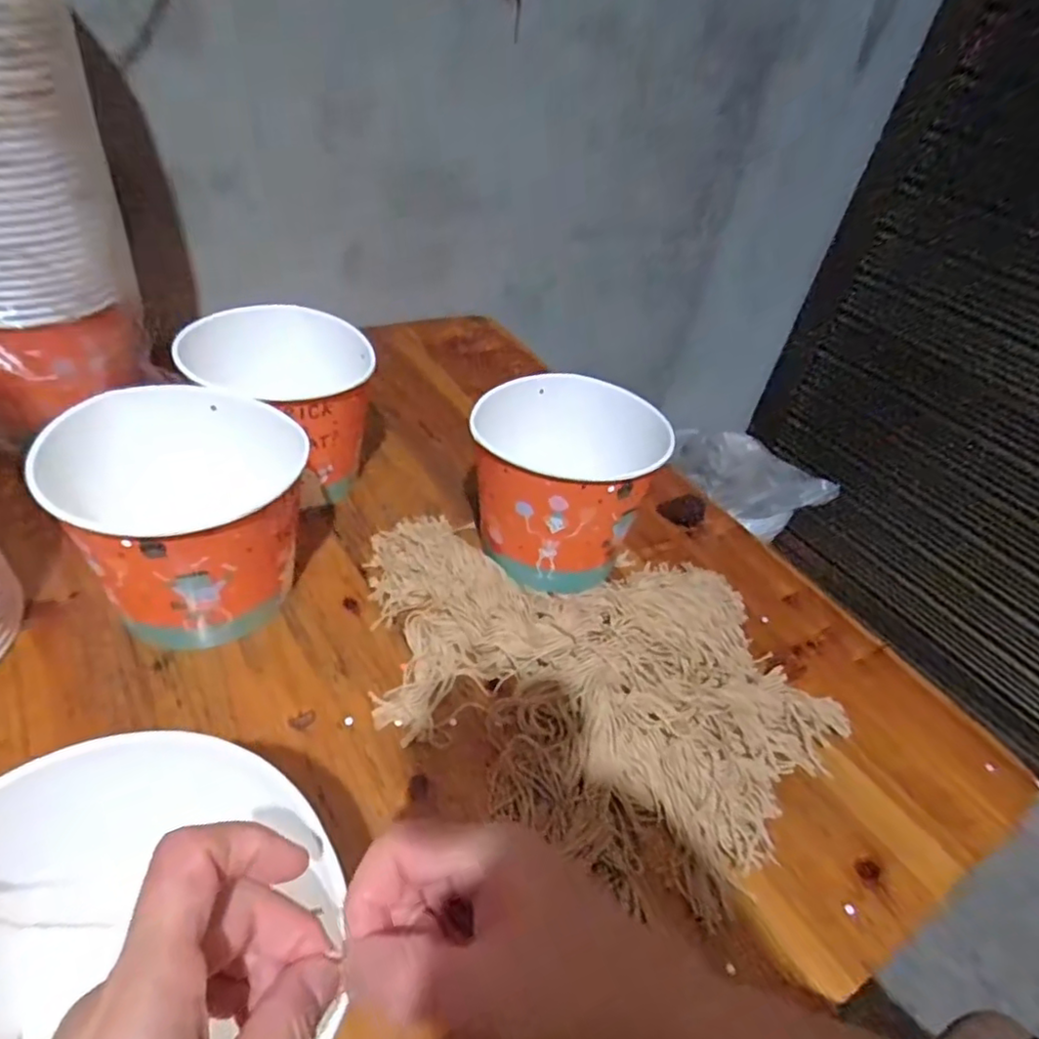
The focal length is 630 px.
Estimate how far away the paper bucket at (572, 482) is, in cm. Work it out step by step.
Edges: (570, 373), (570, 592)
Physical span ~ 19.3 cm
Span in the image = 592 - 373 = 219 px
Distance from the camera = focal length * physical span / span in the image = 630 * 19.3 / 219 = 55.5 cm
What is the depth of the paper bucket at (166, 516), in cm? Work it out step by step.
Edges: (24, 463), (308, 463)
Physical span ~ 21.0 cm
Span in the image = 308 - 24 = 284 px
Distance from the camera = focal length * physical span / span in the image = 630 * 21.0 / 284 = 46.6 cm
